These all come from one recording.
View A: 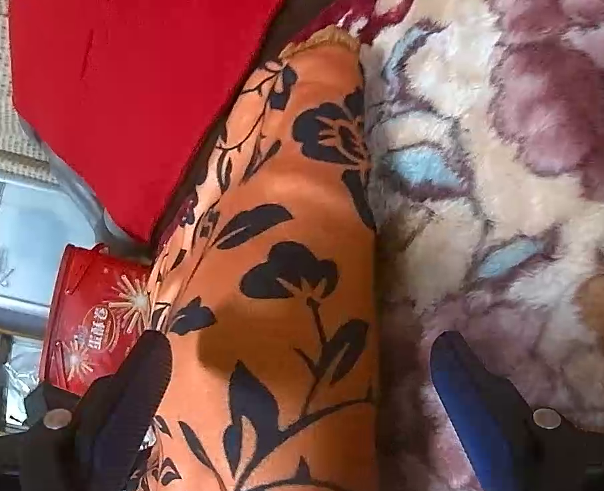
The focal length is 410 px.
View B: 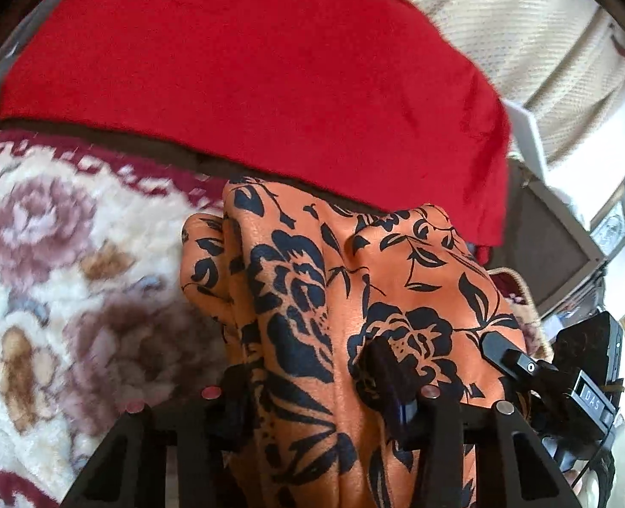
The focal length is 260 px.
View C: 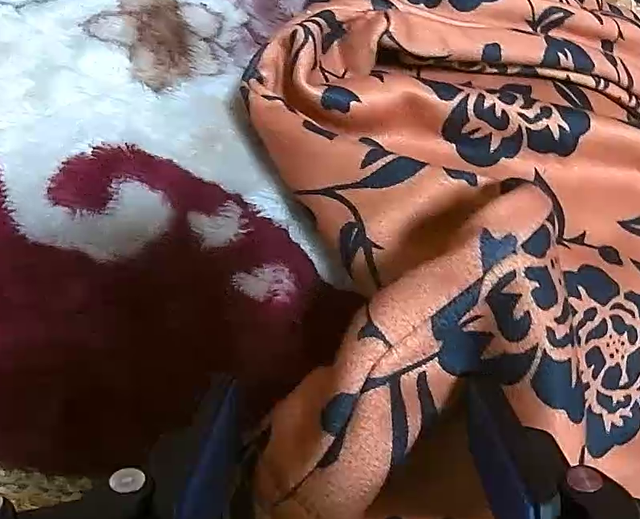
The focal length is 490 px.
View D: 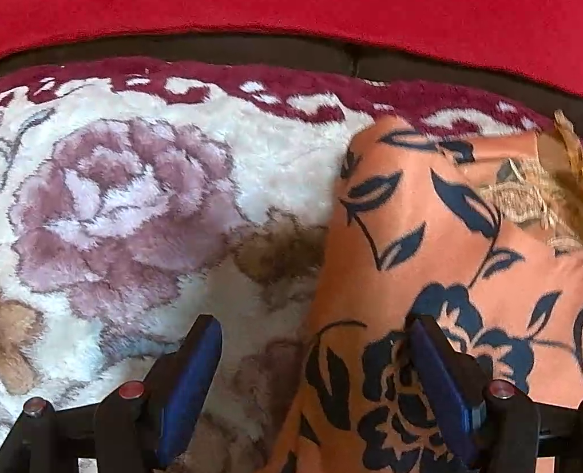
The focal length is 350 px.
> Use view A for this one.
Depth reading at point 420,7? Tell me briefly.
About 20.8 cm.
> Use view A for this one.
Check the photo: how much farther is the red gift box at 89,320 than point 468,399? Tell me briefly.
by 62.9 cm
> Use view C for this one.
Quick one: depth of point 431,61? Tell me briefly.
Around 17.8 cm.
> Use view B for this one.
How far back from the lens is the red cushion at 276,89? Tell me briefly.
The red cushion at 276,89 sits about 30.7 cm away.
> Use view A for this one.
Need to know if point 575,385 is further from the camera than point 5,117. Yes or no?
no
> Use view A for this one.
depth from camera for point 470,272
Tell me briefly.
Depth: 16.1 cm.
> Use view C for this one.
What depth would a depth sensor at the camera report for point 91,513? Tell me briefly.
Somewhere near 6.7 cm.
